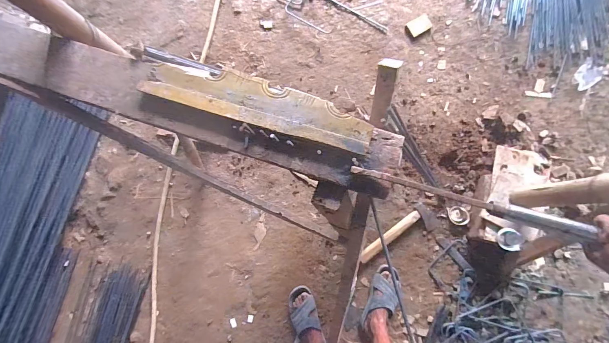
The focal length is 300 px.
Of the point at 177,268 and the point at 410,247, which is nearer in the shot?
the point at 410,247

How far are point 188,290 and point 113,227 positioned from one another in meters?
0.497

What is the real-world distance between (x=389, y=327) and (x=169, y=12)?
6.067 ft

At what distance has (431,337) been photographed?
1228mm

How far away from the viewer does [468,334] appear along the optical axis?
1206 mm

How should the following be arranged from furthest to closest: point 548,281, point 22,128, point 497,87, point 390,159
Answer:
point 22,128, point 497,87, point 548,281, point 390,159

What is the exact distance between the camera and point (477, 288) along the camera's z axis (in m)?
1.214

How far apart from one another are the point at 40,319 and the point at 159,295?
117.3cm

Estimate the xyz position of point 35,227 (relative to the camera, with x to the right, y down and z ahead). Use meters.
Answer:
(-1.464, 0.305, 1.687)

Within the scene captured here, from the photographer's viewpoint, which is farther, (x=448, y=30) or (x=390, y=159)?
(x=448, y=30)

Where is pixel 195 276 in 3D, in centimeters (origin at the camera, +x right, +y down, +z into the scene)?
(-50.7, 49.2, 143.3)

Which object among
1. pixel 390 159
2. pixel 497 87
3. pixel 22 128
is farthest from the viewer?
pixel 22 128

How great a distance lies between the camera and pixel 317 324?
3.977 feet

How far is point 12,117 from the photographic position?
1.561 metres

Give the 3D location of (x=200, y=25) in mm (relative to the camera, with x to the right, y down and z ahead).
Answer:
(-536, -758, 1573)

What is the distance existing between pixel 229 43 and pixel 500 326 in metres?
1.705

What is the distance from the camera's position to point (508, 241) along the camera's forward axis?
1081mm

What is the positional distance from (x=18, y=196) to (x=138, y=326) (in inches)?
37.88

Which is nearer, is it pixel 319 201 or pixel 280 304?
pixel 319 201

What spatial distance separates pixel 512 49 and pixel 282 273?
1.434 meters

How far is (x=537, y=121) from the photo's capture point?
1.274m

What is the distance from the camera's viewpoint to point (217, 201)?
1.417 m

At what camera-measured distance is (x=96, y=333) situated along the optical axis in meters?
1.624
